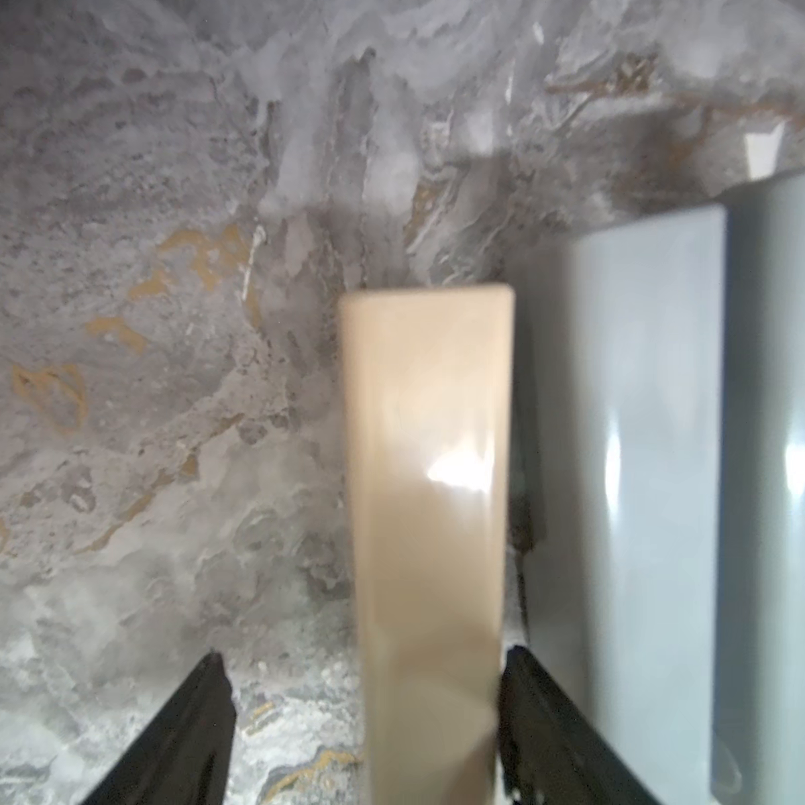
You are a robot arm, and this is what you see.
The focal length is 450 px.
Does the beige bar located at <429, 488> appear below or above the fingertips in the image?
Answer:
above
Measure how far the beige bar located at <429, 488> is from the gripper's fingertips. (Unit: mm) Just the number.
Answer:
48
